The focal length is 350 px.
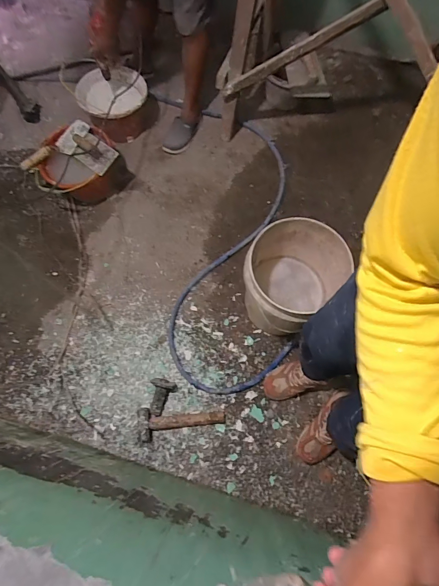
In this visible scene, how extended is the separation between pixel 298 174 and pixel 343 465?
113.0 cm

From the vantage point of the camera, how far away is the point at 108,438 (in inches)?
46.26

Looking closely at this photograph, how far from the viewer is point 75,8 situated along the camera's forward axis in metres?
1.735

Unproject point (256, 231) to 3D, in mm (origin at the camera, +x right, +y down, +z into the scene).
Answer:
(147, -243, 1389)

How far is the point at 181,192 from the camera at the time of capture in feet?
4.879

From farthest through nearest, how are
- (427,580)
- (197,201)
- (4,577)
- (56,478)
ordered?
1. (197,201)
2. (56,478)
3. (4,577)
4. (427,580)

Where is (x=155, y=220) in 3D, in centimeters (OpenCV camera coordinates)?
(-26.2, -29.5, 143.2)

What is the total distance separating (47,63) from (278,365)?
1726 mm

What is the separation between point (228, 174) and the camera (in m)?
1.517

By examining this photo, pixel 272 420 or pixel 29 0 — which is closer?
pixel 272 420

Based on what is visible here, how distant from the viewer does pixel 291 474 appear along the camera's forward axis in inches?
45.60

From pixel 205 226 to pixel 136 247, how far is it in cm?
29.0

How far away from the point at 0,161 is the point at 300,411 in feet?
5.121

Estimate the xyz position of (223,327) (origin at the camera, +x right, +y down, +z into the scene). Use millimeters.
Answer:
(14, 127, 1302)

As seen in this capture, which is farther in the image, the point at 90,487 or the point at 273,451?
the point at 273,451

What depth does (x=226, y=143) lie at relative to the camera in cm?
154.6

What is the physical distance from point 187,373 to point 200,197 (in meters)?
0.737

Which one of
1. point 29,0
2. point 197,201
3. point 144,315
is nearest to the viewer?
point 144,315

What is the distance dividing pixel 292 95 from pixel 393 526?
158.0 cm

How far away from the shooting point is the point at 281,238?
1.134 meters

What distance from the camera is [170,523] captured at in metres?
0.740

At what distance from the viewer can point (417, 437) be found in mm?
306

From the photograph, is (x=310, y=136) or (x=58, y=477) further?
(x=310, y=136)
